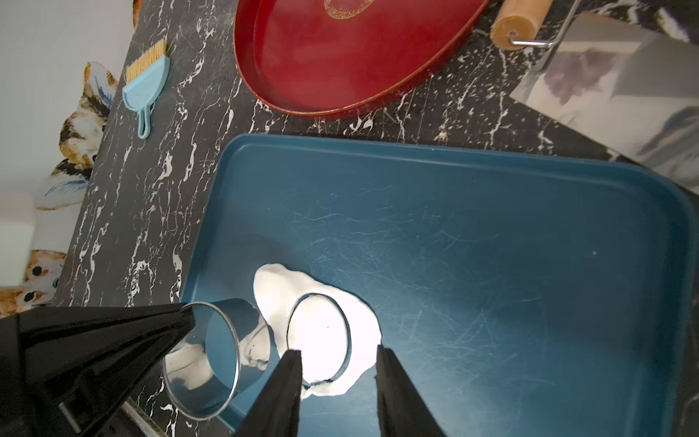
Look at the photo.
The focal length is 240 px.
1. What advance is still needed to bring the fingertips level with the red plate near [341, 56], in cm? Answer in a sentence.
Depth-wise, along the approach, the red plate near [341, 56] lies in front of the fingers by 24.4cm.
2. left or right to line up w/ the roller near [520, 22]? Tell me briefly.
The roller near [520, 22] is positioned to the gripper's right.
3. how far do I still have to push forward to be even with the roller near [520, 22]
In cm, please. Answer in a sentence.
Ignoring sideways offset, the roller near [520, 22] is ahead of the fingertips along the gripper's pointing direction by 14.7cm.
4. Shift needed to aim at the scraper near [620, 82], excluding any forward motion, in cm? Answer in a sentence.
The planar move that aligns the end effector with the scraper near [620, 82] is 18.5cm to the right and 9.2cm up.
5. On the wrist camera, does the arm need to shift up or down to be pointed dead at the roller near [520, 22]? Answer in a sentence.
For pointing at the roller near [520, 22], the required shift in the wrist image is up.
6. How far does the arm still need to advance before the fingertips are even with the scraper near [620, 82], in cm? Answer in a sentence.
The forward distance from the fingertips along the gripper's axis to the scraper near [620, 82] is 12.1cm.
